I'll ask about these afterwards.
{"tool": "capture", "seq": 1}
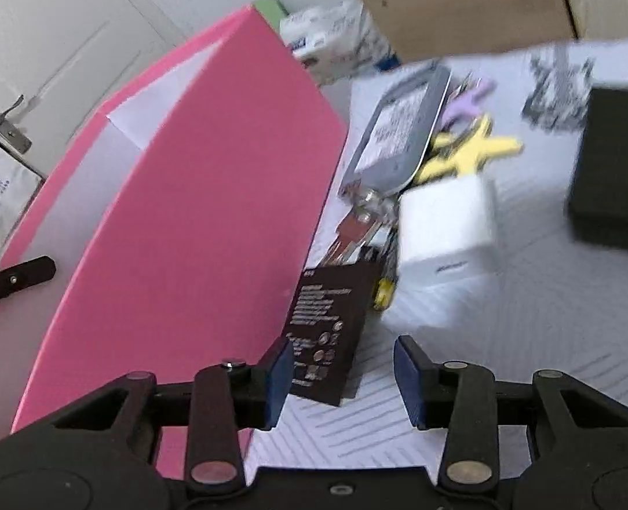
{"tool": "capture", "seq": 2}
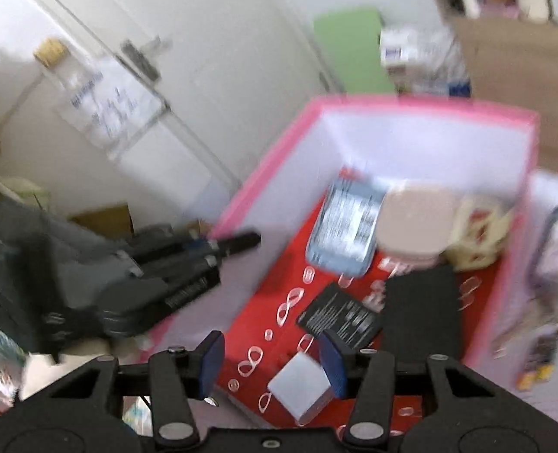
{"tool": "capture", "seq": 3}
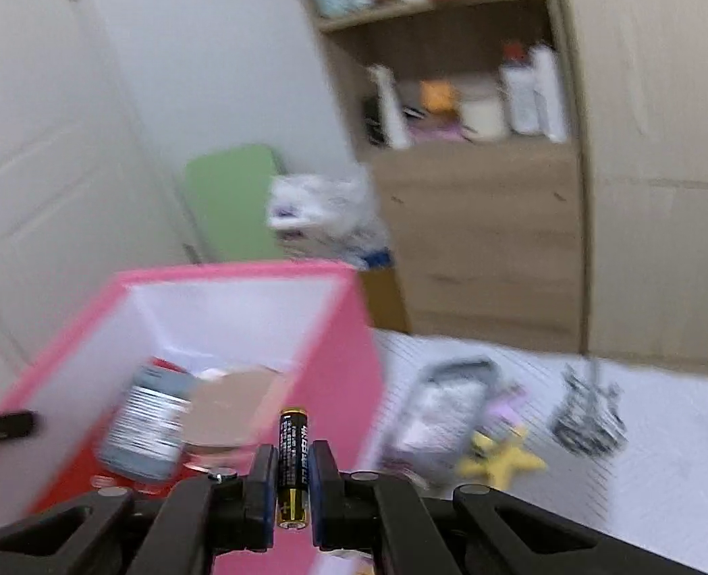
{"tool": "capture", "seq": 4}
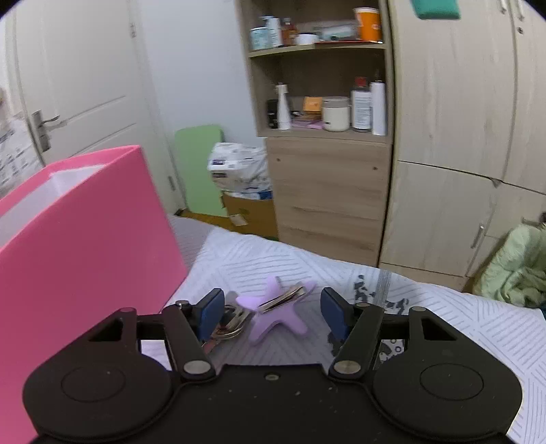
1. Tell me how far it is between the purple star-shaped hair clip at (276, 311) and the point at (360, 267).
7.8cm
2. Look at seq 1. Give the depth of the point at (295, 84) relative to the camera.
It's about 24.8cm away.
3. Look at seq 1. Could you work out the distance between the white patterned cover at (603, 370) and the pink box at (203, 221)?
Straight line: 17.2cm.
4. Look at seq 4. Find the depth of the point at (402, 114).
The camera is 63.6cm from the point at (402, 114).
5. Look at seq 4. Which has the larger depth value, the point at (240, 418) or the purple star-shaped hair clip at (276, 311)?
That's the purple star-shaped hair clip at (276, 311).
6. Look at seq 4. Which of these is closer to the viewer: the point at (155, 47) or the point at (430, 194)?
Closer: the point at (430, 194)
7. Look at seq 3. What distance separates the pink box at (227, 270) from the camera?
The camera is 35.7cm from the pink box at (227, 270).
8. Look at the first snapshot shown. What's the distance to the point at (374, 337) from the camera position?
About 18.8cm from the camera.
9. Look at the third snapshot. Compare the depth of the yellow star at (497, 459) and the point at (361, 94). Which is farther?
I think the point at (361, 94).
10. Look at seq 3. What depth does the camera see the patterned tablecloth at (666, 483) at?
Its depth is about 24.9cm.
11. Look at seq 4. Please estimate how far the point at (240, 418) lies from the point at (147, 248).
Looks like 14.1cm.
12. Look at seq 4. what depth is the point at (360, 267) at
Its depth is about 19.2cm.
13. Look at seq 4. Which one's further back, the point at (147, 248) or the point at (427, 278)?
The point at (427, 278) is the more distant one.
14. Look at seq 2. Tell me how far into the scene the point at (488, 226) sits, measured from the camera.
21.7cm.
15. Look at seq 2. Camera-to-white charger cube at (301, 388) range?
23.3cm from the camera.
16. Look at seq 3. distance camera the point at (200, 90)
I'd say 155.3cm.
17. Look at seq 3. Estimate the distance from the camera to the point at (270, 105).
152.3cm, roughly.
